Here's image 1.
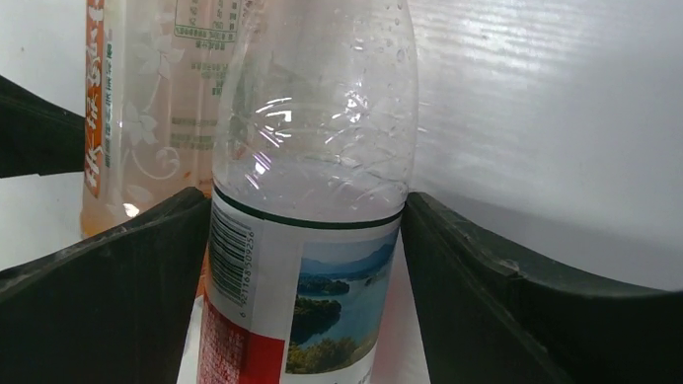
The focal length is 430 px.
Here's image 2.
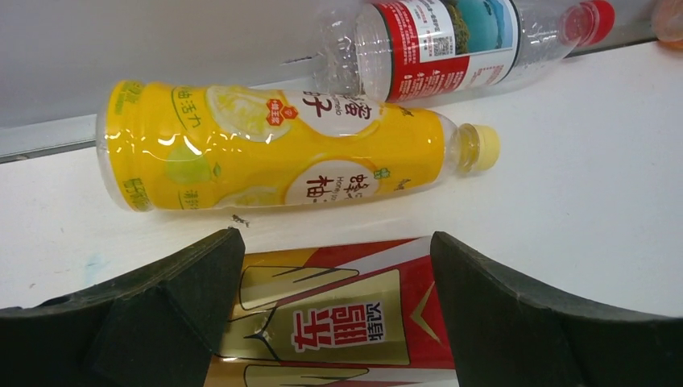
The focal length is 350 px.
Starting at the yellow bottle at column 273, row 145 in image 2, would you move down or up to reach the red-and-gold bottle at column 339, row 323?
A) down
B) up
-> A)
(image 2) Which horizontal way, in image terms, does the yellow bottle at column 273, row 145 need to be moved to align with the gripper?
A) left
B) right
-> B)
